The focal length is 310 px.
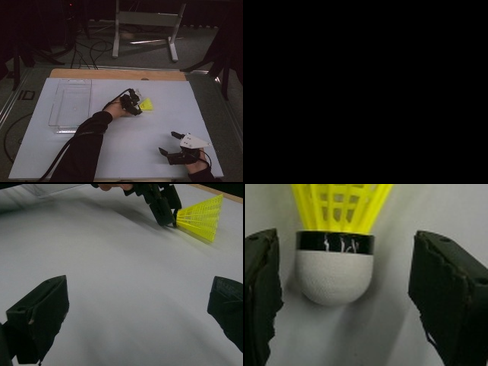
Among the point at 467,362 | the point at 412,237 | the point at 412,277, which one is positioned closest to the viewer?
the point at 467,362

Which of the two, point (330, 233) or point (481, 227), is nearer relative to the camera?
point (330, 233)

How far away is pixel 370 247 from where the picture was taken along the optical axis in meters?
0.097

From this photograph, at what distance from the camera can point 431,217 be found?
0.128 m

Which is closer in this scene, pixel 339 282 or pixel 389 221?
pixel 339 282

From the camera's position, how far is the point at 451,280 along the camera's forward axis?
0.078 m

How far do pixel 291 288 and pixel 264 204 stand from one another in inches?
1.42

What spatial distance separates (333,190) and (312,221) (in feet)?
0.038

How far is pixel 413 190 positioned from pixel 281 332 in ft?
0.253

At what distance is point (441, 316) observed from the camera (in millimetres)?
83

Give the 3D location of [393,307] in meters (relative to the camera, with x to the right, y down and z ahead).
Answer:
(0.009, 0.011, 0.118)

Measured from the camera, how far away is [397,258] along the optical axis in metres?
0.122

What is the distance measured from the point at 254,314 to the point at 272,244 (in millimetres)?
25

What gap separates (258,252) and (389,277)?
56 millimetres

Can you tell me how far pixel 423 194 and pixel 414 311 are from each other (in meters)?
0.048

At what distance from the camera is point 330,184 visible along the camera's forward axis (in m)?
0.088

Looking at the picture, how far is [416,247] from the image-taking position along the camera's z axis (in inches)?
3.77

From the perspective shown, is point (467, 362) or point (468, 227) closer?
point (467, 362)

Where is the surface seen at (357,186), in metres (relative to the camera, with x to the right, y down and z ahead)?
(-0.003, -0.026, 0.089)

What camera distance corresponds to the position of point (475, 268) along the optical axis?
7.8 centimetres

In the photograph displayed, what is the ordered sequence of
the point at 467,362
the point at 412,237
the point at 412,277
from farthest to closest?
the point at 412,237 → the point at 412,277 → the point at 467,362

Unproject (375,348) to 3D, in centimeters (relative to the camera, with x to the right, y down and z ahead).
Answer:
(0.2, 2.6, 11.3)

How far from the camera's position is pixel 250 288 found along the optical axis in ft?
0.211
